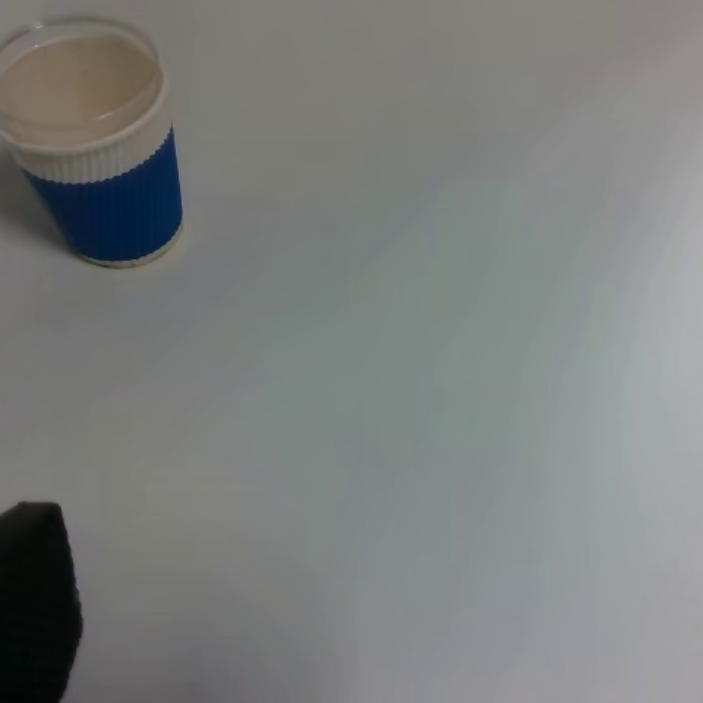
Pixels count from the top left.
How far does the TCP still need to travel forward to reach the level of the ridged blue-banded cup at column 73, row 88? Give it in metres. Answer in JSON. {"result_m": 0.301}
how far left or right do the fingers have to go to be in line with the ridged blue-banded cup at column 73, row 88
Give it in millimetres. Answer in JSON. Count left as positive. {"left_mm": 155}
